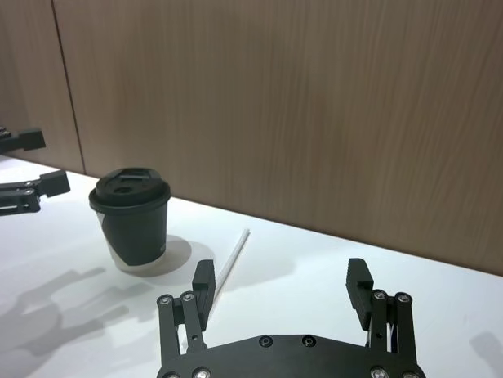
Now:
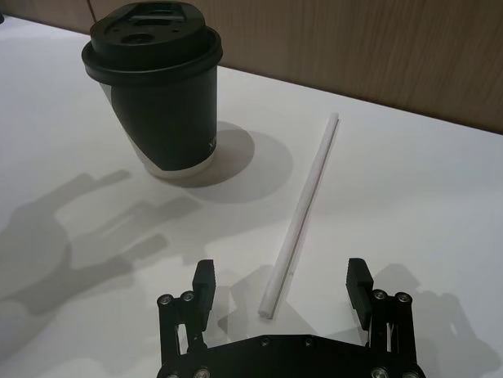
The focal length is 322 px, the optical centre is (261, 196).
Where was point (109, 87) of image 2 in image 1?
[103, 215]
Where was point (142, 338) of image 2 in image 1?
[110, 364]
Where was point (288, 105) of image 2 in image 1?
[217, 223]
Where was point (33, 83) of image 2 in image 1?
hidden
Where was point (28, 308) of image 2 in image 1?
[31, 353]
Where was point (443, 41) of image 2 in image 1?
[306, 185]
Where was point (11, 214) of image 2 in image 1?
[16, 298]
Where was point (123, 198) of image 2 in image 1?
[99, 285]
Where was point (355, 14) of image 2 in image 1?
[256, 169]
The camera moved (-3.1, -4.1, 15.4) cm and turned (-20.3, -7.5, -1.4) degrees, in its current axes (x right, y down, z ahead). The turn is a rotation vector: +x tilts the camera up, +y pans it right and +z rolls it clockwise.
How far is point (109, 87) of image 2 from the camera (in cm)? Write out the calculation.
Match in image 1: (103, 215)
Lens distortion: small
Corrected for the turn = (103, 215) rotated by (20.3, 7.5, 1.4) degrees = (148, 97)
Disparity in x = 148 - 109 = 39 px
Pixels from centre = 148 - 261 = -113 px
Depth = (focal length * move right - pixels from centre * move ahead) / disparity = (322 * (-3.1) - (-113) * 15.4) / 39 = (-998.2 - (-1740.2)) / 39 = 742 / 39 = 19.0 cm
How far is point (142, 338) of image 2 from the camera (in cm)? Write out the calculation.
Match in image 1: (110, 364)
Lens distortion: small
Corrected for the turn = (110, 364) rotated by (20.3, 7.5, 1.4) degrees = (169, 230)
Disparity in y = 230 - 338 = -108 px
Pixels from centre = 230 - 196 = 34 px
Depth = (focal length * move down - pixels from centre * move ahead) / disparity = (322 * (-4.1) - 34 * 15.4) / (-108) = (-1320.2 - 523.6) / (-108) = -1843.8 / (-108) = 17.1 cm
